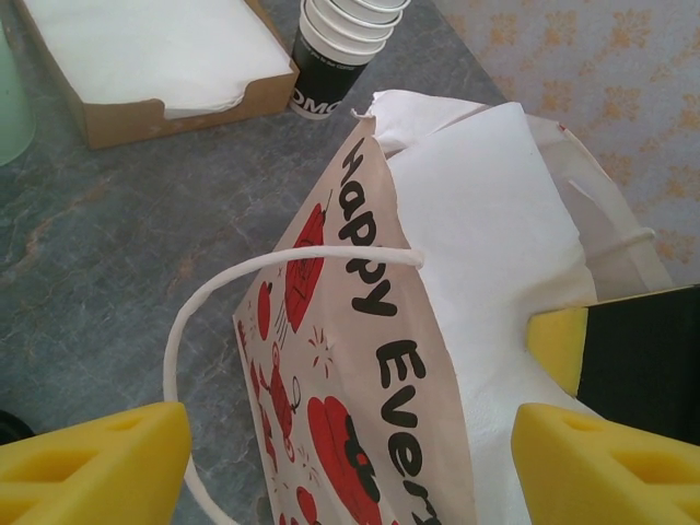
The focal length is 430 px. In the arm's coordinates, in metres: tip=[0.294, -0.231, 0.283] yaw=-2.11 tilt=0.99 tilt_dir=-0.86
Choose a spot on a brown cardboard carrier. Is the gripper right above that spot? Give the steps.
Brown cardboard carrier: pixel (107, 125)
Spot straight below the gripper: (198, 462)
Error right in the picture ≈ -0.115 m
Error up in the picture ≈ 0.256 m
Picture right, in the arm's axes = (cos(yaw), sin(yaw)) = (cos(-2.11), sin(-2.11)) = (-0.513, -0.858)
Picture up, in the arm's axes = (-sin(yaw), cos(yaw)) = (0.858, -0.513)
Move = error right × picture right + error up × picture up = -0.115 × (-0.513, -0.858) + 0.256 × (0.858, -0.513) = (0.279, -0.033) m
Goal = tip + move = (0.294, -0.231) + (0.279, -0.033) = (0.573, -0.264) m
Distance to move = √(0.279² + (-0.033)²) = 0.281 m
Lined up (within 0.02 m)? 0.281 ≥ 0.02, so no
